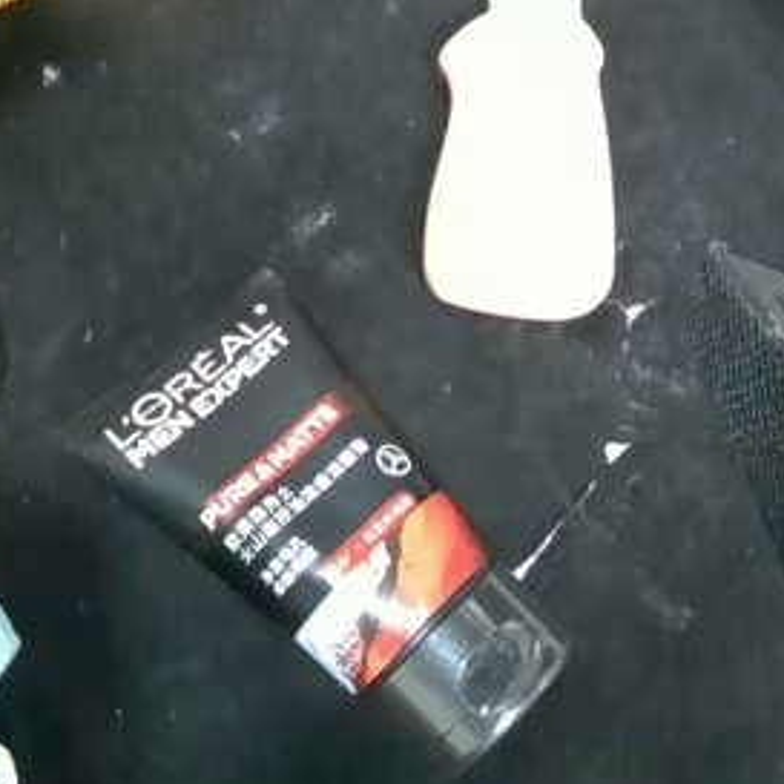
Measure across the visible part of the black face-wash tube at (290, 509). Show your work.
Physical size ≈ 12.3 cm
Edge pixels: (169, 356), (483, 752)
Size in pixels = sqrt((483 - 169)^2 + (752 - 356)^2) = 505 px
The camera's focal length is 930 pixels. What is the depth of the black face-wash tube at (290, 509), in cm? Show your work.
Depth = focal length * physical size / size in pixels = 930 * 12.3 / 505 = 22.7 cm
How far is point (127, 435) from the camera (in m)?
0.240
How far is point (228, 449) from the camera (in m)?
0.234
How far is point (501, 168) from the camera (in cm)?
26.3
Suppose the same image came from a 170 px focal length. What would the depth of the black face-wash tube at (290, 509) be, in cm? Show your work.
Depth = focal length * physical size / size in pixels = 170 * 12.3 / 505 = 4.1 cm
